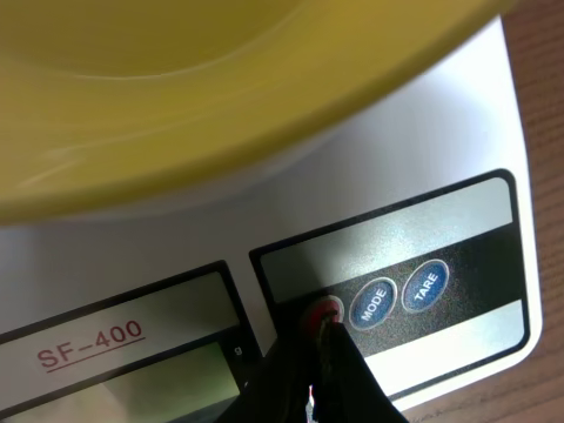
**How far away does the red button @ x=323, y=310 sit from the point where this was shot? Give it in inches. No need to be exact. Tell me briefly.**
The red button @ x=323, y=310 sits 4 inches from the camera.

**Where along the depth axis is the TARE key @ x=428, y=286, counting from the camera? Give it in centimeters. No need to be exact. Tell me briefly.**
The distance from the camera to the TARE key @ x=428, y=286 is 10 centimeters.

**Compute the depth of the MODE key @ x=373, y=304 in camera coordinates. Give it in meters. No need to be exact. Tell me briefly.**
The distance from the camera to the MODE key @ x=373, y=304 is 0.10 meters.

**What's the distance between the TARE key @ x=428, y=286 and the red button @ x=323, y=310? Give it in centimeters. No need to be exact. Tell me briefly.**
Taking depth into account, the TARE key @ x=428, y=286 and the red button @ x=323, y=310 are 3 centimeters apart.

